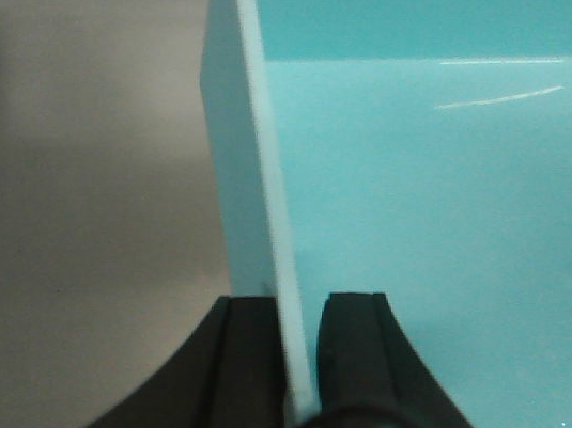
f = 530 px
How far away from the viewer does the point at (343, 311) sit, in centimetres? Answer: Approximately 9.7 cm.
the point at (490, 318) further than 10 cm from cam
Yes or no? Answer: Yes.
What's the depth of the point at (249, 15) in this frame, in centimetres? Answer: Approximately 10.8 cm.
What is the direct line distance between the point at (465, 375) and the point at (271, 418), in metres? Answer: Approximately 0.136 m.
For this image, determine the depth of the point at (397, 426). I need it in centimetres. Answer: Approximately 7.1 cm.
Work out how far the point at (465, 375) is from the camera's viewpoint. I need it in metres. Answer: Approximately 0.192 m.
